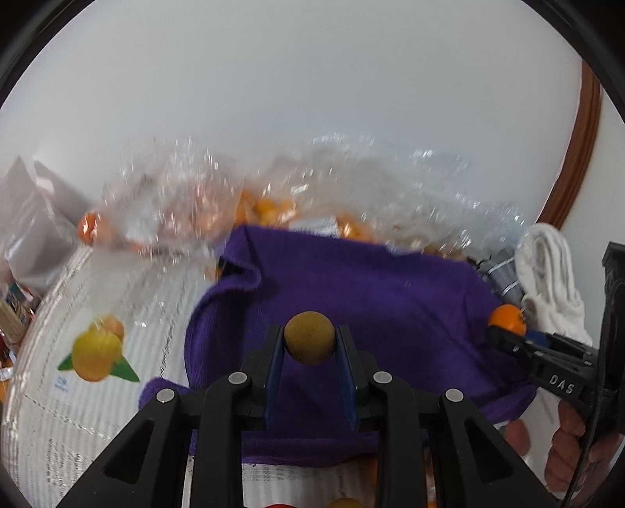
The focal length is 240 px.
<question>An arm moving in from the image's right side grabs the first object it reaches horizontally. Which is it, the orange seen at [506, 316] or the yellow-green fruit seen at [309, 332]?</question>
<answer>the orange</answer>
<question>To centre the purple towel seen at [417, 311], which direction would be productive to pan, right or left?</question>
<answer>right</answer>
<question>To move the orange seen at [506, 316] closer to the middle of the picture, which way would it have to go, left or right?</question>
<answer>left</answer>
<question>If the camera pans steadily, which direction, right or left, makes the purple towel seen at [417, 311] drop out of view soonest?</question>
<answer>left</answer>
